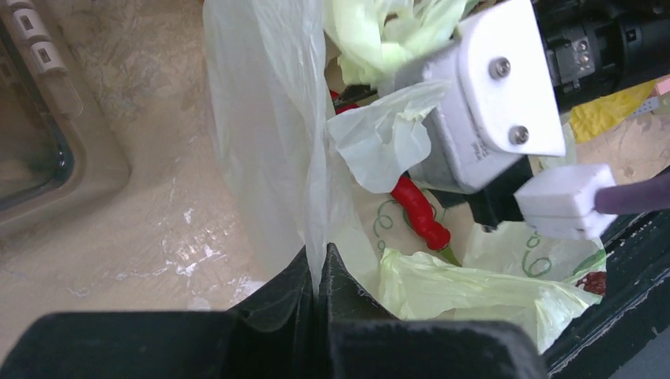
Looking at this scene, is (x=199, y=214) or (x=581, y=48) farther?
(x=199, y=214)

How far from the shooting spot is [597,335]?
37.4cm

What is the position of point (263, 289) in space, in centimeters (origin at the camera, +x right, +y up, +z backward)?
(-2.1, -2.6, -9.1)

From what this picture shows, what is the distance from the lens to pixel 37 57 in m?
0.187

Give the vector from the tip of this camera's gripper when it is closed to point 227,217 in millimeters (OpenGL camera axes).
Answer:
(-96, 1, -164)

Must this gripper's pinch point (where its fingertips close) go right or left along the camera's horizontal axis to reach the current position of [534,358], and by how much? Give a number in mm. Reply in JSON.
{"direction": "right", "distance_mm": 27}

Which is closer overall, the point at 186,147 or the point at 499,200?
the point at 499,200

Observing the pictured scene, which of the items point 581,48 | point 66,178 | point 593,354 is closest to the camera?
point 581,48

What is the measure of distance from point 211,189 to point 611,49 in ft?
0.962

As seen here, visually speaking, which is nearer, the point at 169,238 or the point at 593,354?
the point at 169,238

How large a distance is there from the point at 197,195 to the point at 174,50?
135mm

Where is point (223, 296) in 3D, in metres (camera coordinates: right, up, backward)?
(-0.106, -0.095, -0.308)

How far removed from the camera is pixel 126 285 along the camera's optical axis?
29.4cm

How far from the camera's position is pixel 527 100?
0.397 feet

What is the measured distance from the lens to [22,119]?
0.588 ft

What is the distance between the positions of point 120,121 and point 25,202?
137 mm

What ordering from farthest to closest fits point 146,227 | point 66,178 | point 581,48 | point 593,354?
point 593,354
point 146,227
point 66,178
point 581,48

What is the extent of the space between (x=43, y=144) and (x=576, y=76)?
0.270 meters

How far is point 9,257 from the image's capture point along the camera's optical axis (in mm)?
278

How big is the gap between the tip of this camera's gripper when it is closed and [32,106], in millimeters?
179

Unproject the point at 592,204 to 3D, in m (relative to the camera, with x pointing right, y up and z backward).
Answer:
(0.094, -0.005, -0.125)

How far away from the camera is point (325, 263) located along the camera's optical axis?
11.4 centimetres

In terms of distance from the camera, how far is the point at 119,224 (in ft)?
0.966

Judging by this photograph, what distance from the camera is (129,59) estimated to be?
11.83 inches

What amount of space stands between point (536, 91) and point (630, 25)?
0.202 ft

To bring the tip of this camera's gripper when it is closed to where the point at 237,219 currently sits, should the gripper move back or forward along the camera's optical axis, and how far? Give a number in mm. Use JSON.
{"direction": "forward", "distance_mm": 165}

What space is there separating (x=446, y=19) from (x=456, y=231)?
226 mm
